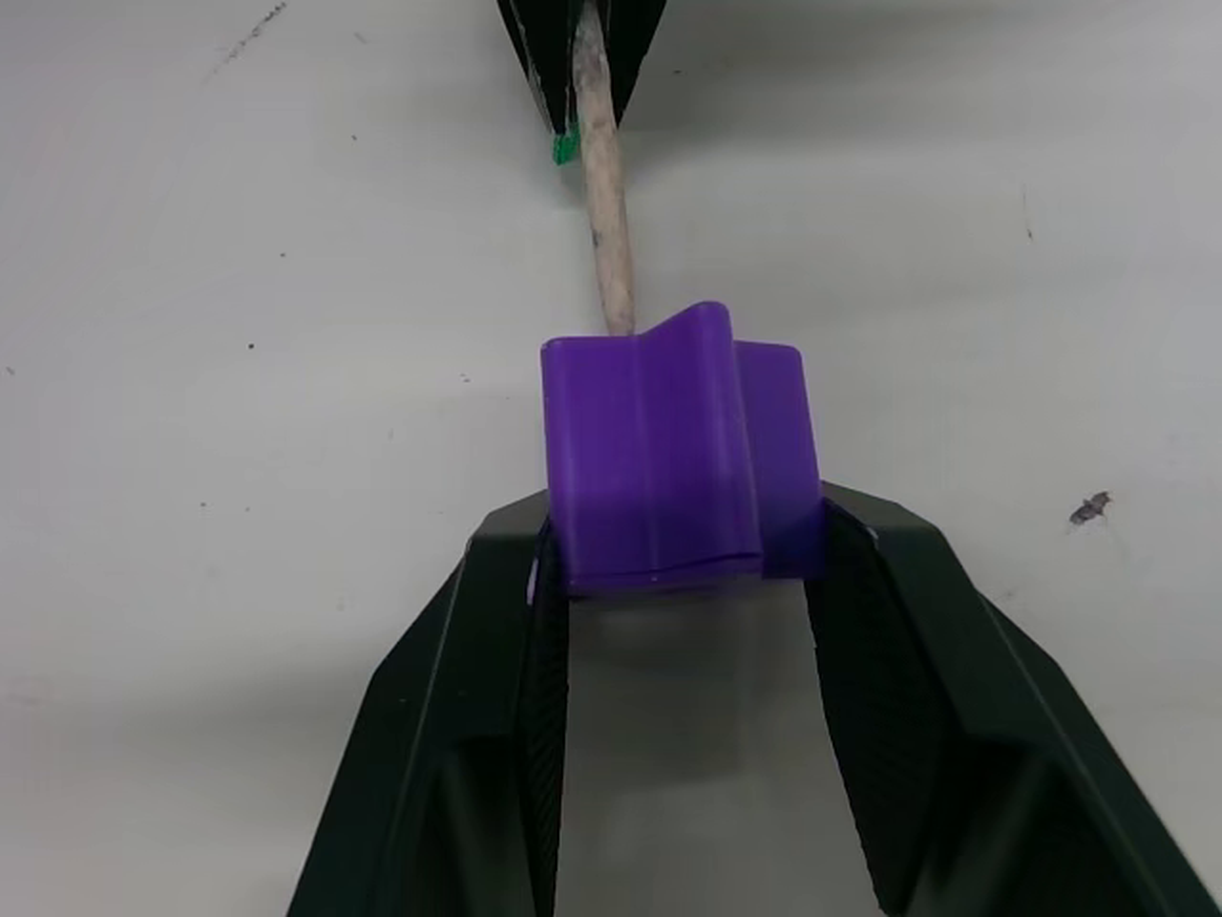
distance from camera to the purple block near x=680, y=444 ... 7.9 cm
width of the purple block near x=680, y=444 ... 3.1 cm
